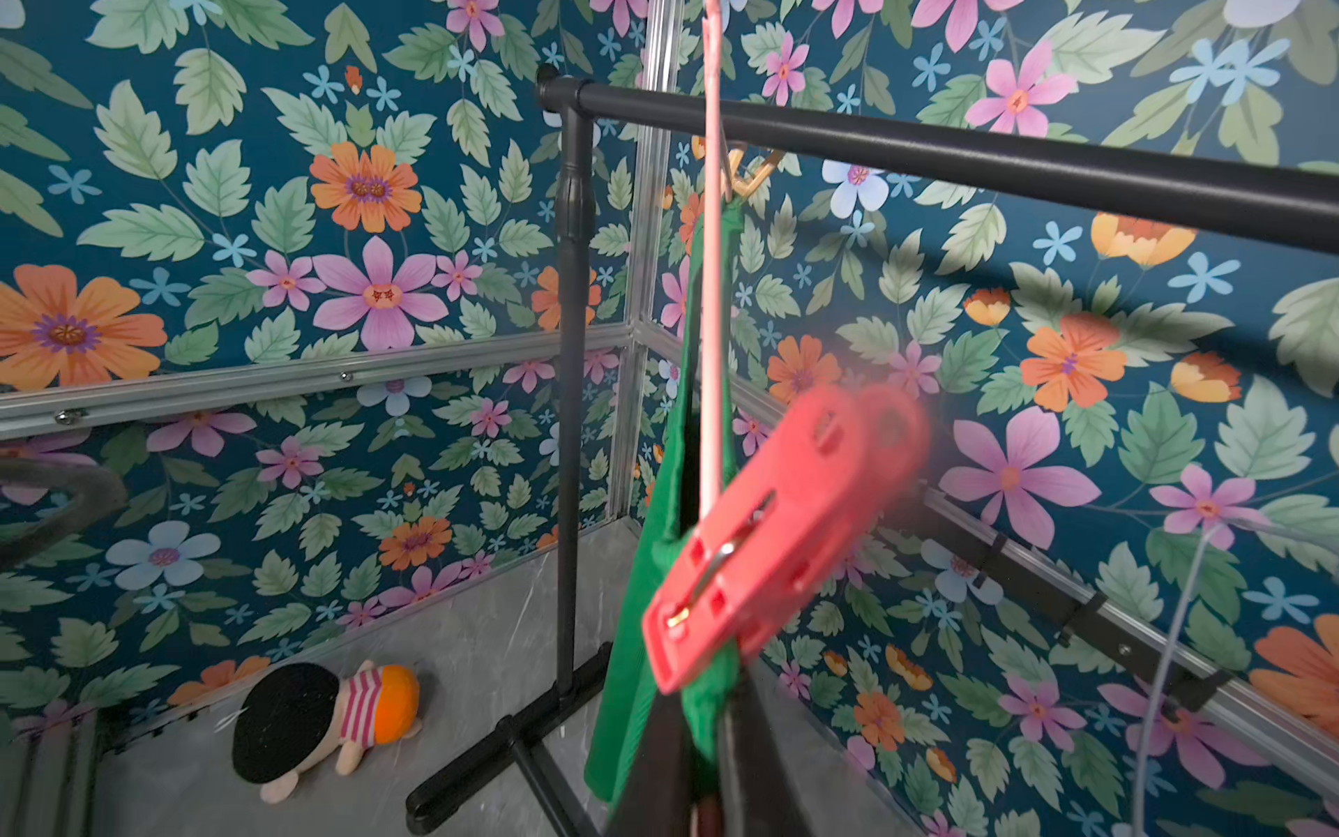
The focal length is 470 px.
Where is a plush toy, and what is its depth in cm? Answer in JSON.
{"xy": [309, 713], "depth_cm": 54.1}
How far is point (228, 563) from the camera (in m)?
0.594
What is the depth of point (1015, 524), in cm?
47.8
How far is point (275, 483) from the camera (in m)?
0.597
